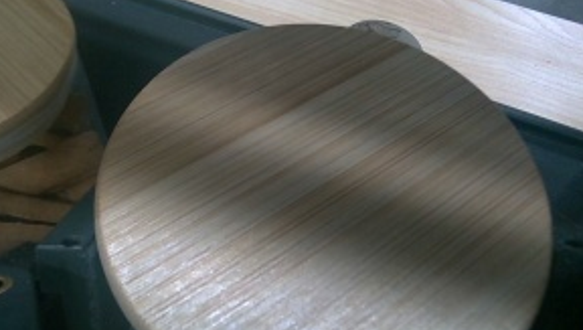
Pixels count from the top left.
Now determine: pixel (209, 11) or pixel (434, 21), which is farther from the camera?
Options: pixel (434, 21) | pixel (209, 11)
pixel (434, 21)
From where this photo was taken, how far away is pixel (169, 13)?
Options: 22.6 cm | 10.9 cm
22.6 cm
Need depth of pixel (571, 146) from the camera.
Options: 21.4 cm | 44.7 cm | 93.6 cm | 10.2 cm
21.4 cm
